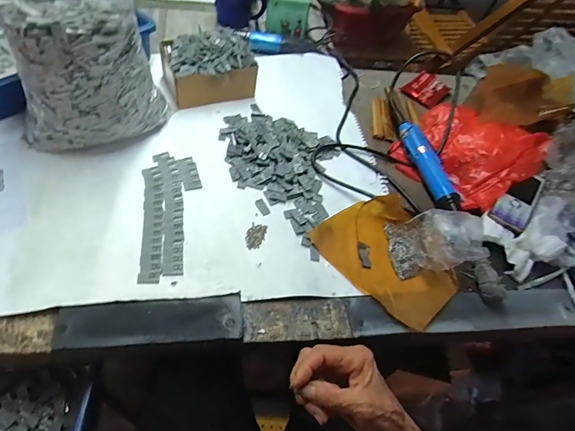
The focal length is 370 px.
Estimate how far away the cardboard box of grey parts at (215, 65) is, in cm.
69.9
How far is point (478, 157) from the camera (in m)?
0.589
